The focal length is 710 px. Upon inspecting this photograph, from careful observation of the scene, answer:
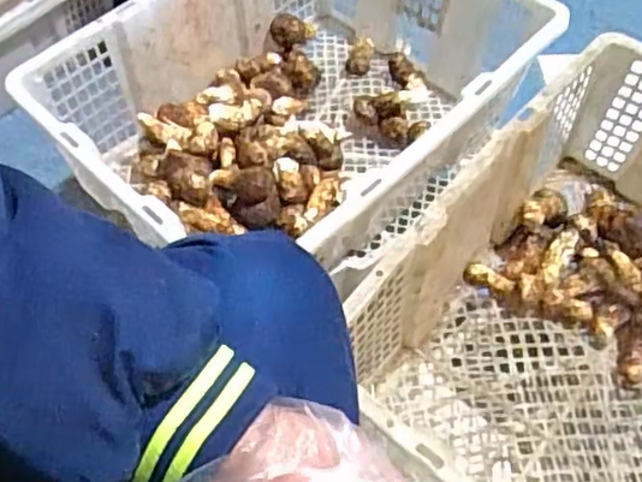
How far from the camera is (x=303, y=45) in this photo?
914 mm

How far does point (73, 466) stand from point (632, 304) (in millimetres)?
562

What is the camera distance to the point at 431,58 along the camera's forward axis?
34.93 inches

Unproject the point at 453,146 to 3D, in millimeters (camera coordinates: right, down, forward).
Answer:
(147, -106, 801)

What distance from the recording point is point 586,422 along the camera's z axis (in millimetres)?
651

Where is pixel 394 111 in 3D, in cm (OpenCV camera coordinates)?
(8.3, -14.7, 80.9)

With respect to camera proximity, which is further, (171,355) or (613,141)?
(613,141)

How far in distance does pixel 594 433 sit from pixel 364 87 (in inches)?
18.35

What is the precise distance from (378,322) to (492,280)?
17.1cm

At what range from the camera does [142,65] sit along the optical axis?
79.4 cm

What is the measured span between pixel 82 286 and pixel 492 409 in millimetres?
463

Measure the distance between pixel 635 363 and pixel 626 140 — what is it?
243mm

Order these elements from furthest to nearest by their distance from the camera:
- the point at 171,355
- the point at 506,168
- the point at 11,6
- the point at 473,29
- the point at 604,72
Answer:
the point at 11,6 > the point at 473,29 > the point at 604,72 > the point at 506,168 > the point at 171,355

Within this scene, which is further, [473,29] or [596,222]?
[473,29]

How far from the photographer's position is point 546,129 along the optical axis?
66.1 centimetres

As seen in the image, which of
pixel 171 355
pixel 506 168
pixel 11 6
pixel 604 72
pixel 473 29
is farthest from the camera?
pixel 11 6

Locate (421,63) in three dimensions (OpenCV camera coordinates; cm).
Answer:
(12.5, -22.3, 89.5)

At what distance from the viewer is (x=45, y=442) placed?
0.28 m

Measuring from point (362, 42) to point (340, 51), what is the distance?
30mm

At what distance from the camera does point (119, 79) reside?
787mm

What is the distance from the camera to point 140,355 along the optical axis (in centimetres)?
28.0

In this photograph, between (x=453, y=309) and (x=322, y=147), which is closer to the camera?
(x=453, y=309)

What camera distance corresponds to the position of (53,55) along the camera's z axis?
2.314ft
